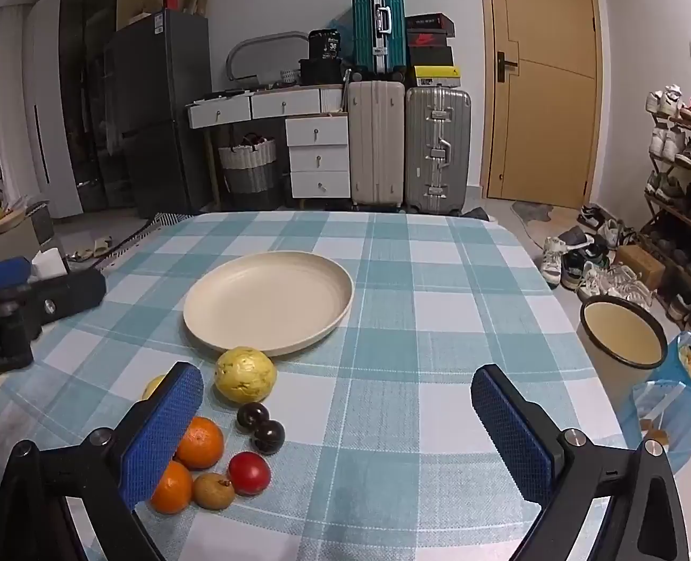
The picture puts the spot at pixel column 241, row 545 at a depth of 0.15 meters.
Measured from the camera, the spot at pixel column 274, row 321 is 0.35 meters away.
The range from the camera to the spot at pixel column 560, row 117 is 1.80 meters.
